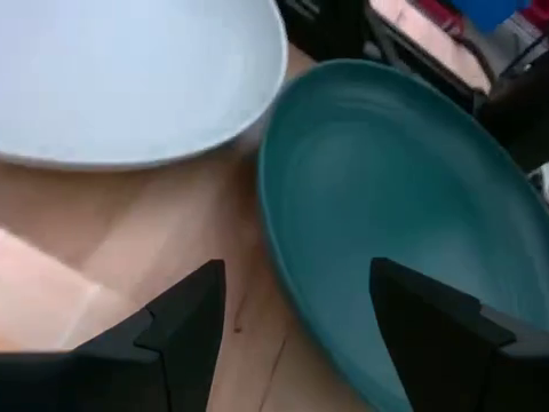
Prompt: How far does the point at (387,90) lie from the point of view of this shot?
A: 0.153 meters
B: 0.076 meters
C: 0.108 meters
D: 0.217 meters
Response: D

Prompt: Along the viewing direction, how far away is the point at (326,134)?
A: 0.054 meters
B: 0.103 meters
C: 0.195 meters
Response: C

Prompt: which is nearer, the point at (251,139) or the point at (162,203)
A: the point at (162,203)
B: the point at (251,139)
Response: A

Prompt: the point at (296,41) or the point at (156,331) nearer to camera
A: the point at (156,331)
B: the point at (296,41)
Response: A

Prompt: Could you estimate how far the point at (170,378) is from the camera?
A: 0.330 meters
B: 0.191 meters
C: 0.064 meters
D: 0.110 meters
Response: C

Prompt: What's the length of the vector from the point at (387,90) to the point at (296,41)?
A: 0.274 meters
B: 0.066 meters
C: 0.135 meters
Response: B

